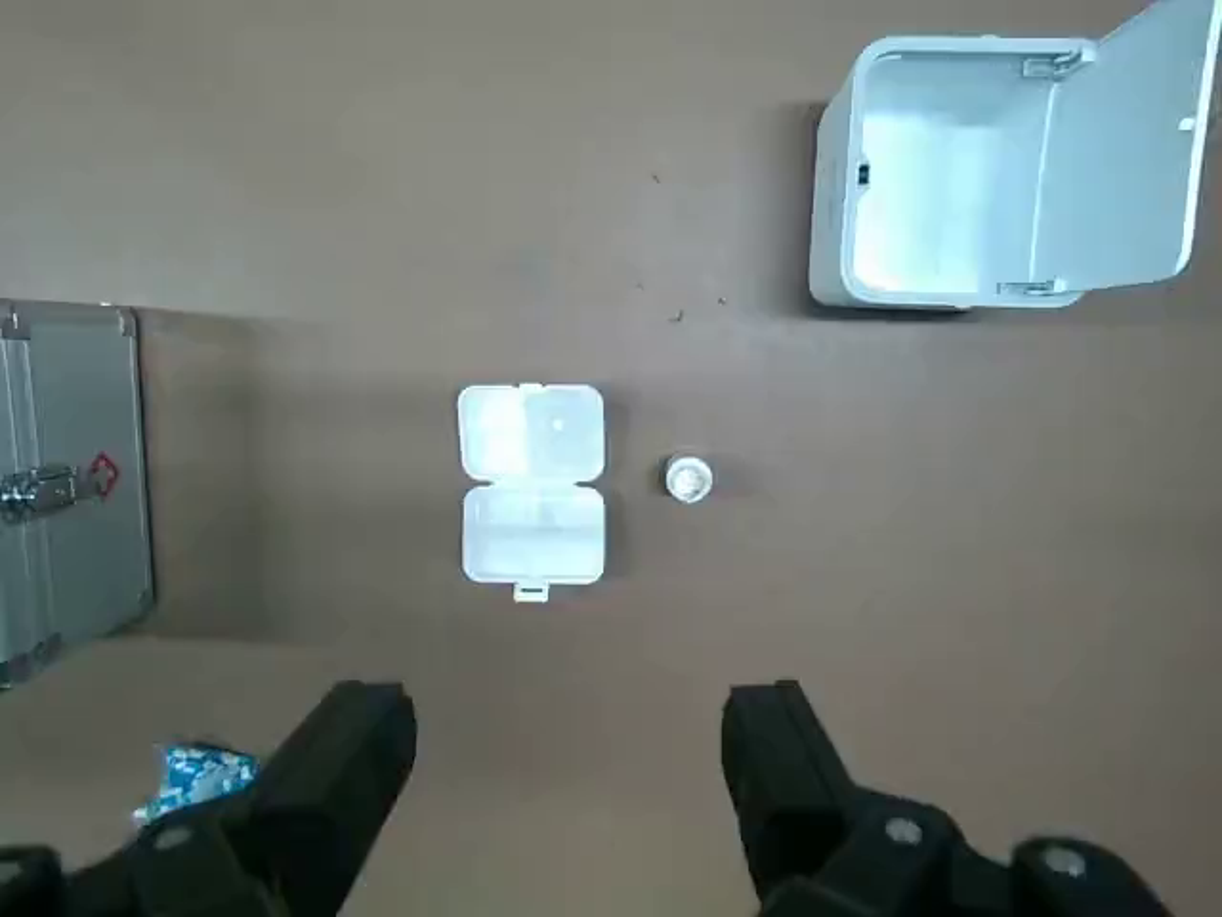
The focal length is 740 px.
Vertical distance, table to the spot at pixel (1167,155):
7.5 in
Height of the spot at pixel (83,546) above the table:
3.2 in
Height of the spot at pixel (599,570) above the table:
0.9 in
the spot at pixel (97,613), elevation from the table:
2.9 in
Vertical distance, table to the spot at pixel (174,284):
0.0 in
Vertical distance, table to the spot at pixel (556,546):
0.6 in
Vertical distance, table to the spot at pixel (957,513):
0.0 in
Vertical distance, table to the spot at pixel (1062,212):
4.3 in
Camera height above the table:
22.5 in
